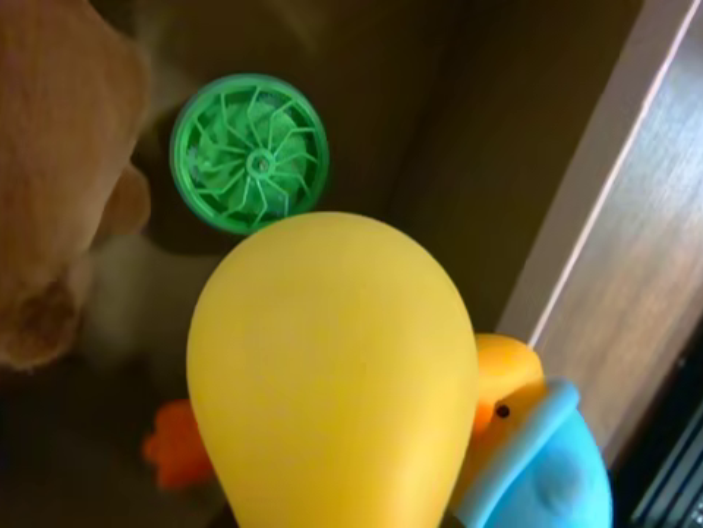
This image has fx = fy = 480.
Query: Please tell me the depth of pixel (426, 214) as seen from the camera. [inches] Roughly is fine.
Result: Somewhere near 6 in.
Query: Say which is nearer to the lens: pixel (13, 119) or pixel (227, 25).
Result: That would be pixel (13, 119).
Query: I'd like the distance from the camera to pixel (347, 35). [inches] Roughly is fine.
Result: Pixel (347, 35) sits about 7 in away.
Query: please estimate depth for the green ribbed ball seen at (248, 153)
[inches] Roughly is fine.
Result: The green ribbed ball seen at (248, 153) sits about 6 in away.
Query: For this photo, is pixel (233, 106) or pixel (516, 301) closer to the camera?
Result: Looks like pixel (516, 301).
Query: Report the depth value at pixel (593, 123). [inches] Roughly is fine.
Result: 4 in.
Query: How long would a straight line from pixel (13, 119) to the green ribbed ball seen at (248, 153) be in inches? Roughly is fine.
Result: approx 3 in
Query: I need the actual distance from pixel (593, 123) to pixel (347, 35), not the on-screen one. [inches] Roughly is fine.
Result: It's about 4 in.
